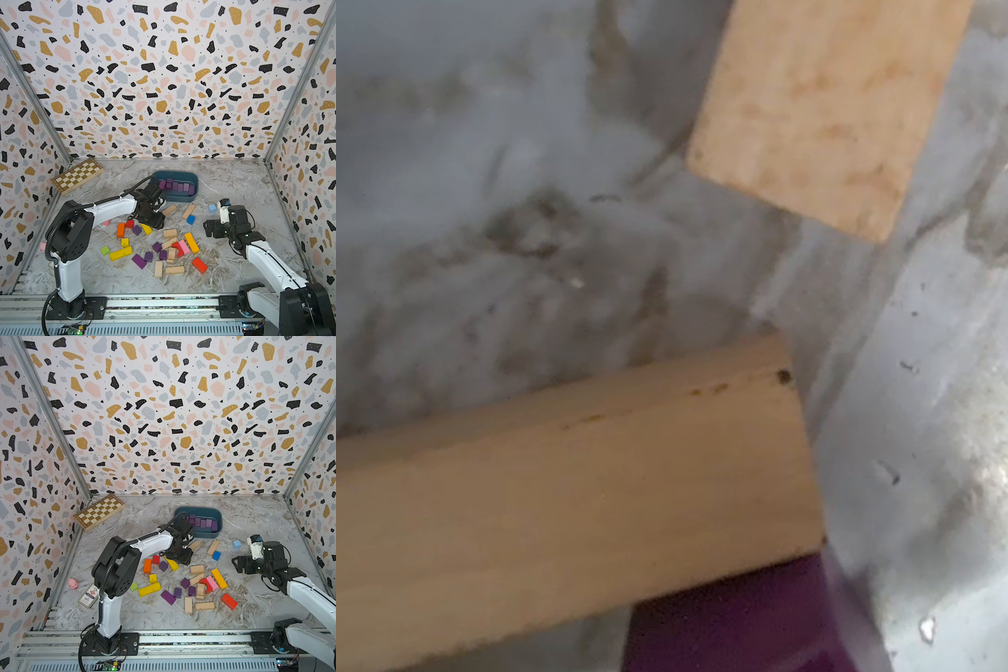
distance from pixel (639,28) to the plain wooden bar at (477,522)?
5.5 cm
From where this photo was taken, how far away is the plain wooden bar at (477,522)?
8.7 cm
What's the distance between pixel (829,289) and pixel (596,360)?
3.0 cm
